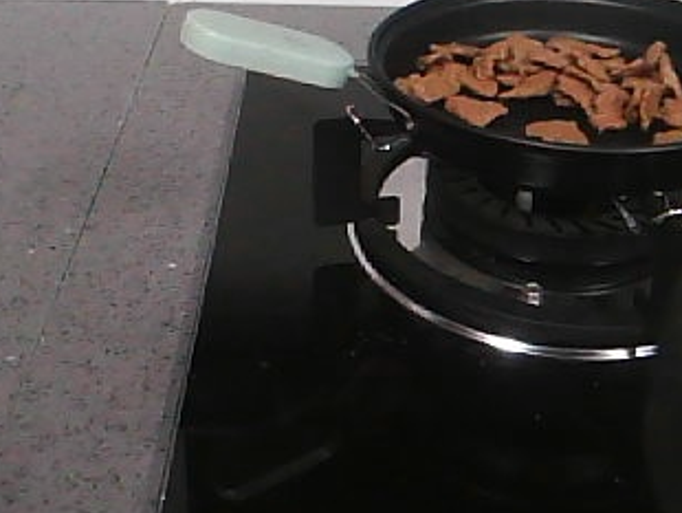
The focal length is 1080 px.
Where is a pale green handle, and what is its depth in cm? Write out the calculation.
Position in the image: (251, 45)
Opposite edges: (184, 28), (355, 70)
Size in the image = sqrt((355 - 184)^2 + (70 - 28)^2) = 176 px
Actual size ≈ 6.4 cm
Depth = focal length * actual size / size in the image = 1080 * 6.4 / 176 = 39.3 cm
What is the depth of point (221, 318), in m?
0.423
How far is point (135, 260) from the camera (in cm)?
46.1
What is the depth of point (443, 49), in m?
0.482
